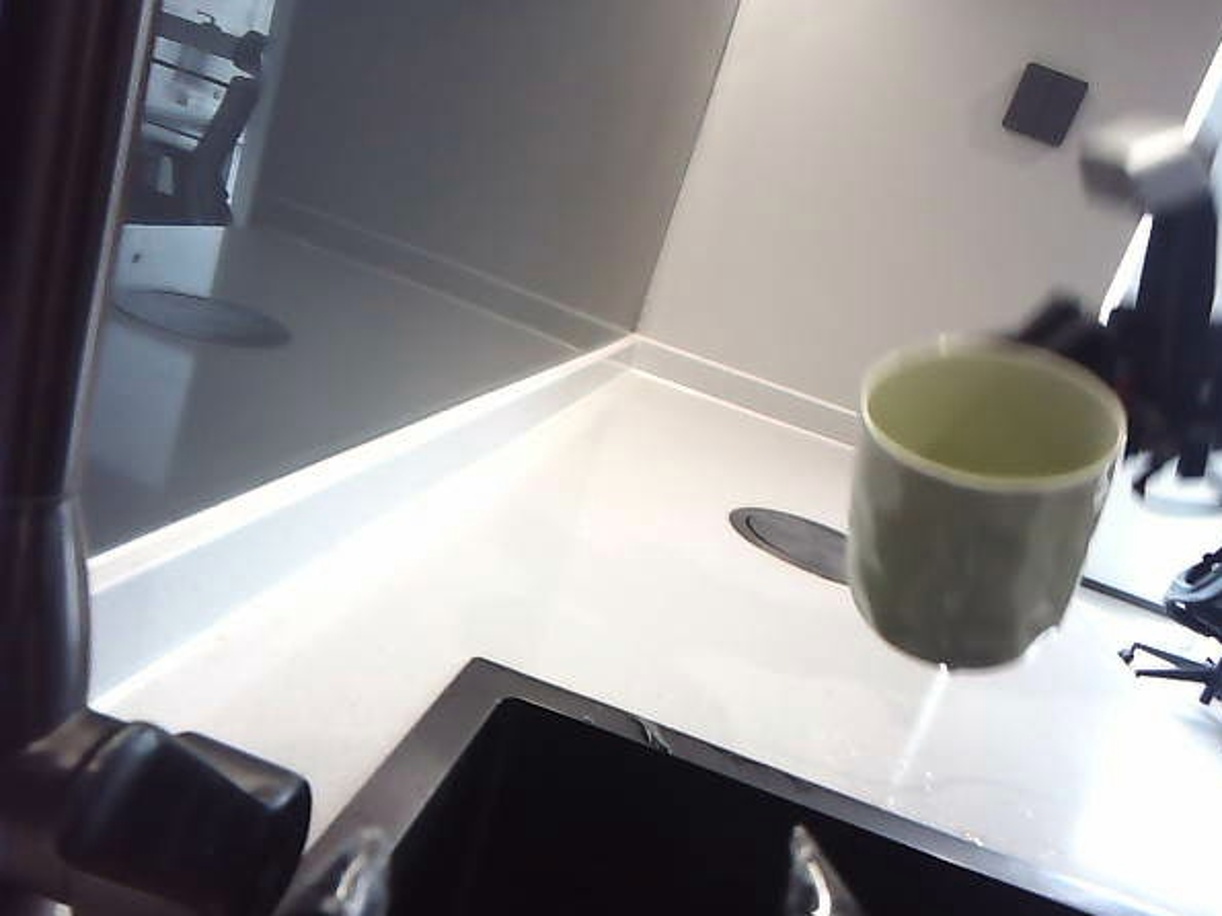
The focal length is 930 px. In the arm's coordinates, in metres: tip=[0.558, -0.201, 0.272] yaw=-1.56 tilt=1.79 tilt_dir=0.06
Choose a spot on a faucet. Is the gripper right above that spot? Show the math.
Faucet: pixel (126, 863)
Spot straight below the gripper: below the picture
Offset right in the picture ≈ -0.084 m
Offset up in the picture ≈ 0.080 m
Picture right, in the arm's axes = (cos(yaw), sin(yaw)) = (cos(-1.56), sin(-1.56)) = (0.011, -1.000)
Picture up, in the arm's axes = (-sin(yaw), cos(yaw)) = (1.000, 0.011)
Move = offset right × picture right + offset up × picture up = -0.084 × (0.011, -1.000) + 0.080 × (1.000, 0.011) = (0.079, 0.085) m
Target = tip + move = (0.558, -0.201) + (0.079, 0.085) = (0.637, -0.116) m
Distance to move = √(0.079² + 0.085²) = 0.116 m
Lined up (within 0.02 m)? 0.116 ≥ 0.02, so no
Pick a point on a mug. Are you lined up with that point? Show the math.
Mug: pixel (993, 440)
Spot straight below the gripper: below the picture
Offset right in the picture ≈ 0.136 m
Offset up in the picture ≈ 0.283 m
Picture right, in the arm's axes = (cos(yaw), sin(yaw)) = (cos(-1.56), sin(-1.56)) = (0.011, -1.000)
Picture up, in the arm's axes = (-sin(yaw), cos(yaw)) = (1.000, 0.011)
Move = offset right × picture right + offset up × picture up = 0.136 × (0.011, -1.000) + 0.283 × (1.000, 0.011) = (0.284, -0.133) m
Target = tip + move = (0.558, -0.201) + (0.284, -0.133) = (0.842, -0.334) m
Distance to move = √(0.284² + (-0.133)²) = 0.314 m
Lined up (within 0.02 m)? 0.314 ≥ 0.02, so no
